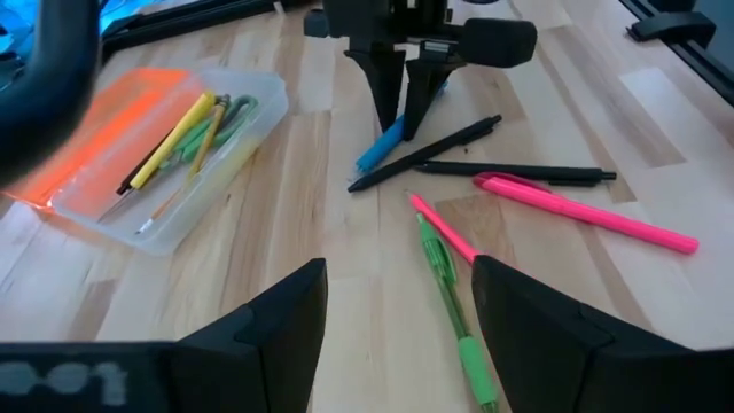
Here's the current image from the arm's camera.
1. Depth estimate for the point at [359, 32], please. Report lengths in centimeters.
24.9 cm
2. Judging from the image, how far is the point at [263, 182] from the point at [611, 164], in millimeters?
285 mm
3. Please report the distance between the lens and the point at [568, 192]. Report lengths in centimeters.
26.5 cm
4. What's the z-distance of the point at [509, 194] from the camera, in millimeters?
267 mm
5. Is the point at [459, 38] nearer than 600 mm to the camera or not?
Yes
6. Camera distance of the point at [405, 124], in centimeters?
32.4 cm
